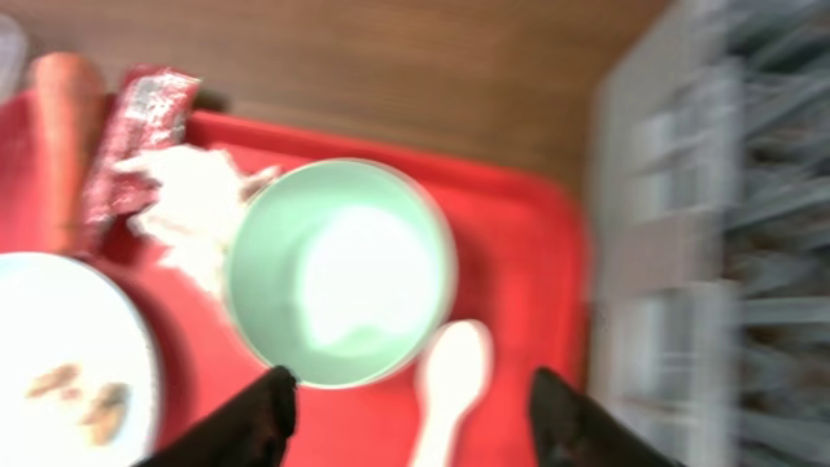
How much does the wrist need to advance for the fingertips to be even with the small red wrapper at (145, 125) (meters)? Approx. 0.199 meters.
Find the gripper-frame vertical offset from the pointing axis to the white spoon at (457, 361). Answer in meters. Down 0.097 meters.
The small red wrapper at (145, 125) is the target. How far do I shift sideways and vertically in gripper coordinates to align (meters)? Left 0.172 meters, up 0.022 meters.
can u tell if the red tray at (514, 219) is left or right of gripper Right.
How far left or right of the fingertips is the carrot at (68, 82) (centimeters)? Left 21.0 centimeters.
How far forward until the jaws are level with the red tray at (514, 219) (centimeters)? Approx. 17.9 centimeters.
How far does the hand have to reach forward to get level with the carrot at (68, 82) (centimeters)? Approx. 19.4 centimeters.
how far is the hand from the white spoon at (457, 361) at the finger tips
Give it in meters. Approx. 0.155 meters.
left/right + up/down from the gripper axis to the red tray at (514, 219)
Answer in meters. Right 0.065 meters, down 0.034 meters.
